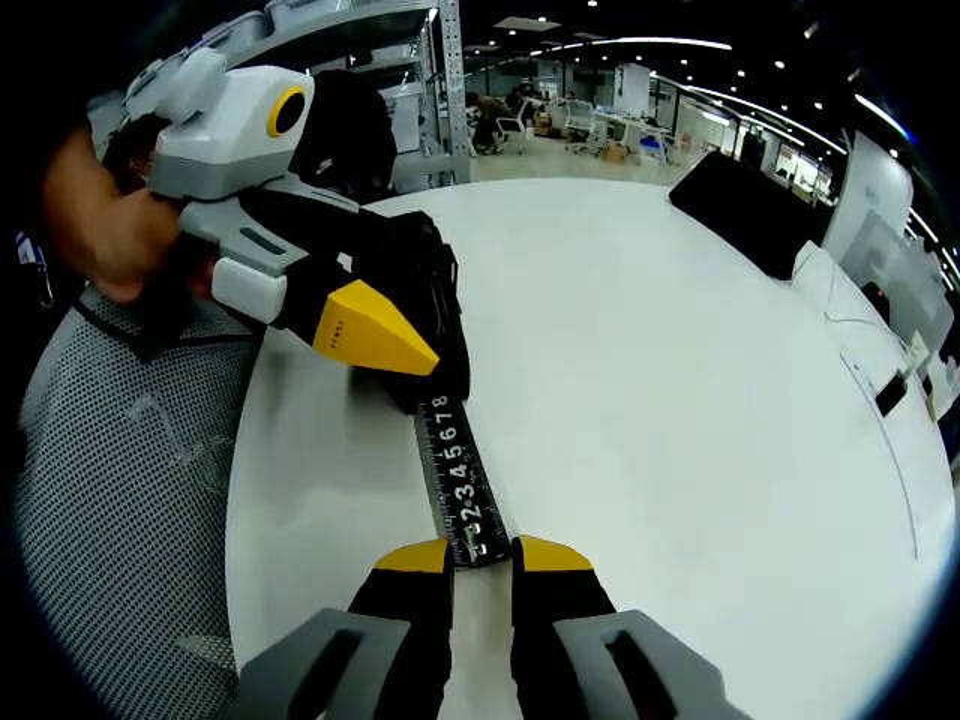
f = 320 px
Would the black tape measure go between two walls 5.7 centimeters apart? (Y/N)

Y.

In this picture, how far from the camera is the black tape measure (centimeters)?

Maybe 12 centimeters.

